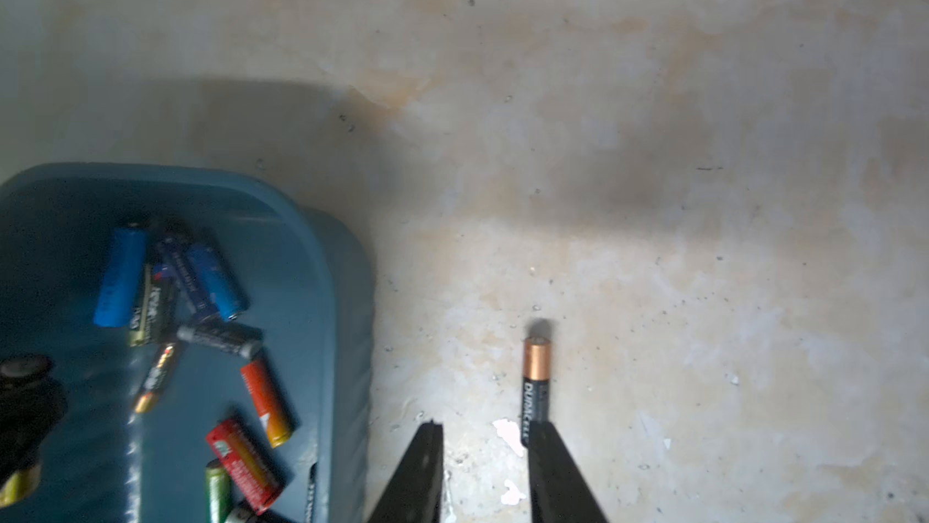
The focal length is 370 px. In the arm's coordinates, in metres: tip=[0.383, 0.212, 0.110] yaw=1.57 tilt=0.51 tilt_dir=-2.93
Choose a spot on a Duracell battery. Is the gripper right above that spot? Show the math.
Duracell battery: pixel (536, 346)
Going straight down, the gripper lands at: (499, 348)
Gap right in the image ≈ 0.019 m
Gap up in the image ≈ 0.004 m
Image right, in the arm's axes = (cos(yaw), sin(yaw)) = (cos(1.57), sin(1.57)) = (0.001, 1.000)
Image up, in the arm's axes = (-sin(yaw), cos(yaw)) = (-1.000, 0.001)
Move = gap right × image right + gap up × image up = 0.019 × (0.001, 1.000) + 0.004 × (-1.000, 0.001) = (-0.004, 0.019) m
Goal = tip + move = (0.383, 0.212) + (-0.004, 0.019) = (0.379, 0.231) m
Length of the move = √((-0.004)² + 0.019²) = 0.019 m
Lined up (within 0.02 m)? 0.019 < 0.02, so yes
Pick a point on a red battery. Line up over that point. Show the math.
Red battery: pixel (250, 472)
Going straight down, the gripper lands at: (499, 348)
Gap right in the image ≈ -0.128 m
Gap up in the image ≈ -0.061 m
Image right, in the arm's axes = (cos(yaw), sin(yaw)) = (cos(1.57), sin(1.57)) = (0.001, 1.000)
Image up, in the arm's axes = (-sin(yaw), cos(yaw)) = (-1.000, 0.001)
Move = gap right × image right + gap up × image up = -0.128 × (0.001, 1.000) + (-0.061) × (-1.000, 0.001) = (0.061, -0.128) m
Goal = tip + move = (0.383, 0.212) + (0.061, -0.128) = (0.444, 0.084) m
Length of the move = √(0.061² + (-0.128)²) = 0.142 m
Lined up already (within 0.02 m)? 0.142 ≥ 0.02, so no
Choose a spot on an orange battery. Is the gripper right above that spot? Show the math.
Orange battery: pixel (254, 371)
Going straight down, the gripper lands at: (499, 348)
Gap right in the image ≈ -0.129 m
Gap up in the image ≈ -0.014 m
Image right, in the arm's axes = (cos(yaw), sin(yaw)) = (cos(1.57), sin(1.57)) = (0.001, 1.000)
Image up, in the arm's axes = (-sin(yaw), cos(yaw)) = (-1.000, 0.001)
Move = gap right × image right + gap up × image up = -0.129 × (0.001, 1.000) + (-0.014) × (-1.000, 0.001) = (0.014, -0.129) m
Goal = tip + move = (0.383, 0.212) + (0.014, -0.129) = (0.397, 0.083) m
Length of the move = √(0.014² + (-0.129)²) = 0.130 m
Lined up (within 0.02 m)? 0.130 ≥ 0.02, so no
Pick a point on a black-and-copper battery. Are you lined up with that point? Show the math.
Black-and-copper battery: pixel (162, 367)
Going straight down, the gripper lands at: (499, 348)
Gap right in the image ≈ -0.183 m
Gap up in the image ≈ -0.013 m
Image right, in the arm's axes = (cos(yaw), sin(yaw)) = (cos(1.57), sin(1.57)) = (0.001, 1.000)
Image up, in the arm's axes = (-sin(yaw), cos(yaw)) = (-1.000, 0.001)
Move = gap right × image right + gap up × image up = -0.183 × (0.001, 1.000) + (-0.013) × (-1.000, 0.001) = (0.013, -0.183) m
Goal = tip + move = (0.383, 0.212) + (0.013, -0.183) = (0.396, 0.029) m
Length of the move = √(0.013² + (-0.183)²) = 0.183 m
Lined up (within 0.02 m)? 0.183 ≥ 0.02, so no
